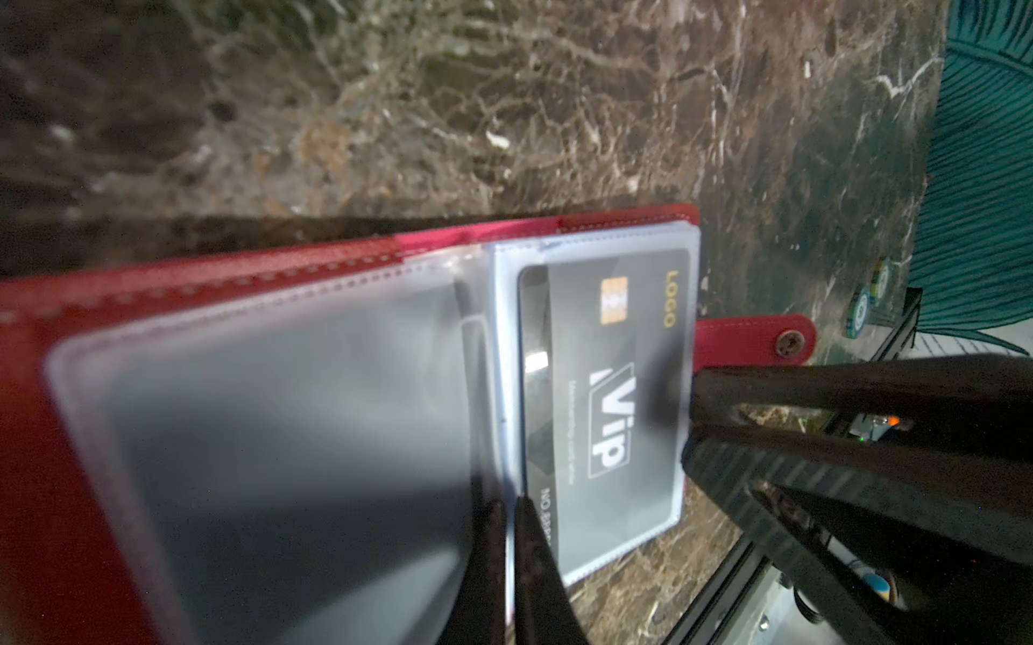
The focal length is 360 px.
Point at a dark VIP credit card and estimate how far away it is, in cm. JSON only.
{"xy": [604, 312], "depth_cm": 9.2}
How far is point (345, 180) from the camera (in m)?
0.066
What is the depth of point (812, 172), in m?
0.190
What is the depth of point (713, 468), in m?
0.093
